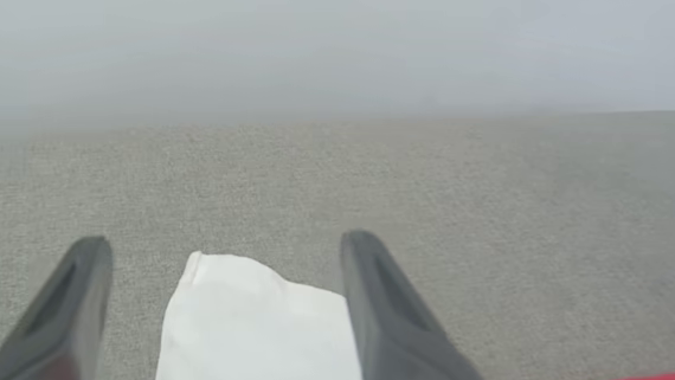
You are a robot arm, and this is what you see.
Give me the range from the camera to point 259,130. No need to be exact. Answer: approx. 0.43 m
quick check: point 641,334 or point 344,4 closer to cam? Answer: point 641,334
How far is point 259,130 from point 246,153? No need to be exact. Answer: approx. 0.04 m
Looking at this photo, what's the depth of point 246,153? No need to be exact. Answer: approx. 0.40 m
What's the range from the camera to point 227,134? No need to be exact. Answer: approx. 0.42 m
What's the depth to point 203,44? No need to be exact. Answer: approx. 0.55 m
